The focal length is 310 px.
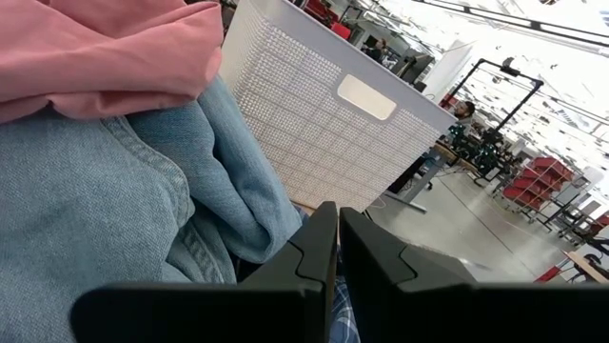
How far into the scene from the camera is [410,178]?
11.974 feet

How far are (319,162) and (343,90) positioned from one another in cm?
9.1

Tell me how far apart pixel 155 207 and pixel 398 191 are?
3.753 metres

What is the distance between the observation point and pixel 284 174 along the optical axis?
37.5 cm

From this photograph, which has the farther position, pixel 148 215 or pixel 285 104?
pixel 285 104

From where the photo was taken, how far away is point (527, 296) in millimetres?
34

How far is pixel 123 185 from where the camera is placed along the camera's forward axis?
12.9cm

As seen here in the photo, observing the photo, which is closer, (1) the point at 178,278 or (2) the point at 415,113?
(1) the point at 178,278

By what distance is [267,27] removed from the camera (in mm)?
274

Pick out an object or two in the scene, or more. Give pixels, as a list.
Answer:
- denim (238,206)

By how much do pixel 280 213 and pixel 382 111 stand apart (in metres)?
0.199

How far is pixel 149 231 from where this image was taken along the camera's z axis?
0.417 feet

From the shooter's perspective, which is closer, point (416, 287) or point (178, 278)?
point (416, 287)

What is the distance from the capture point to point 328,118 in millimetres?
337

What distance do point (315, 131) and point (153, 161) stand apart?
0.226 meters

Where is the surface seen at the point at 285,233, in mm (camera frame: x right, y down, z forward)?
(-11, 41, 203)

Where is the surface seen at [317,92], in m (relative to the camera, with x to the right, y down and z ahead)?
(0.015, -0.081, 0.317)

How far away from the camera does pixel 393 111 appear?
33.9 centimetres
